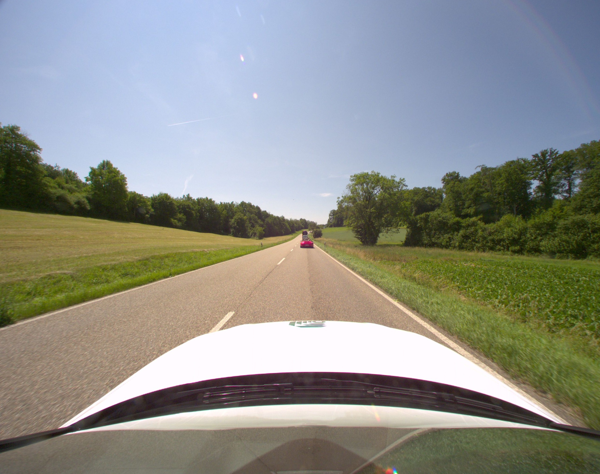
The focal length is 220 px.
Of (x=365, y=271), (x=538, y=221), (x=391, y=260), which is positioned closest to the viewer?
(x=365, y=271)

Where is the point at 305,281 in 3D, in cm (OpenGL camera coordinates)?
(4, -154, -760)

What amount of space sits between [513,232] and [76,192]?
356ft

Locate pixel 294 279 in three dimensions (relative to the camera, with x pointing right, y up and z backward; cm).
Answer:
(-34, -157, -814)

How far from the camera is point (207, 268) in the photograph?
37.1 feet

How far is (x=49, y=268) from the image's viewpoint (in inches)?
300

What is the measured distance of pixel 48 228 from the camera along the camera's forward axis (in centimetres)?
2152

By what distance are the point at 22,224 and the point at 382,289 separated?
3287cm

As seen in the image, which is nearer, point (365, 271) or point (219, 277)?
point (219, 277)

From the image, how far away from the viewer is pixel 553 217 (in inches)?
1383

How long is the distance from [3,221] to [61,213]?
3728cm

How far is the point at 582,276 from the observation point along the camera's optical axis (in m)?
17.4

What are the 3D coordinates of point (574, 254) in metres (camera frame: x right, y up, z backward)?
(39.07, -2.69, -32.48)

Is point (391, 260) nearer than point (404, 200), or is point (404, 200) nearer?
point (391, 260)

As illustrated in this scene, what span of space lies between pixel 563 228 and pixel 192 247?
166ft

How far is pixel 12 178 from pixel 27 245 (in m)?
46.9

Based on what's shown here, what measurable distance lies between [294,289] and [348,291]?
5.09 ft

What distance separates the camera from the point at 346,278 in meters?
8.41

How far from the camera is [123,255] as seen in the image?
11.2 meters

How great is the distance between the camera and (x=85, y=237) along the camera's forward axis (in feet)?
58.4

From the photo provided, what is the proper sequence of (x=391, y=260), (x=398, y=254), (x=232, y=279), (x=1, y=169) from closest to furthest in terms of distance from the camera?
1. (x=232, y=279)
2. (x=391, y=260)
3. (x=398, y=254)
4. (x=1, y=169)

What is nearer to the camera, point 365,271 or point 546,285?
point 365,271

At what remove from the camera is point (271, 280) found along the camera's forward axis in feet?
25.8
